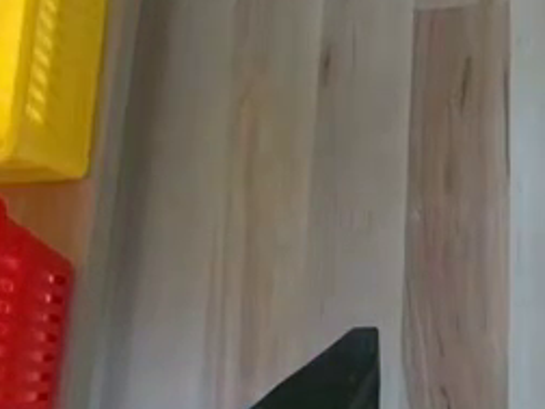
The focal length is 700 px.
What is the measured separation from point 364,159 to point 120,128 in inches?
4.79

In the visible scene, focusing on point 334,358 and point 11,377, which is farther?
point 11,377

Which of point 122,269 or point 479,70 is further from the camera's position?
point 122,269

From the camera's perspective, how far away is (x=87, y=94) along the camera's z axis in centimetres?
35.0

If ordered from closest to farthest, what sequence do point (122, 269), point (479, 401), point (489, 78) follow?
point (479, 401) < point (489, 78) < point (122, 269)

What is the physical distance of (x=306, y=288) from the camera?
30.2 cm

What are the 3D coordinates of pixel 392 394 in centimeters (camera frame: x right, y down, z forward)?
(4.8, 7.6, 27.4)

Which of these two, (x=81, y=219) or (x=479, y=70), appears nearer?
(x=479, y=70)

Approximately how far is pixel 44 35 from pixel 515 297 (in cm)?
22.4

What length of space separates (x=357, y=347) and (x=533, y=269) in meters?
0.195

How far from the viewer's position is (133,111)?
0.363 m

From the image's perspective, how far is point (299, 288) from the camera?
11.93 inches

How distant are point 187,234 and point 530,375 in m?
0.165

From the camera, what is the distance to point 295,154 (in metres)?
0.322

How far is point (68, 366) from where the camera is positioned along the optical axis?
326mm

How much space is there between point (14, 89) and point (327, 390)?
0.825ft

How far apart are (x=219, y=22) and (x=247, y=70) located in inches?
1.25

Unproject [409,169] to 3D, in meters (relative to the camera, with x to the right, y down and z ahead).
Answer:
(0.059, -0.015, 0.299)

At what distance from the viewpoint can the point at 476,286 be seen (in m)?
0.273

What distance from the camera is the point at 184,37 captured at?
0.364m

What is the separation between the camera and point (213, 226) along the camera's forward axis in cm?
32.8

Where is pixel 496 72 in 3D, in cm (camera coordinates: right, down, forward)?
(9.7, -5.8, 29.6)

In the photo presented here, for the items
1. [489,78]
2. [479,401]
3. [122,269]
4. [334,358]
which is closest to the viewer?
[334,358]
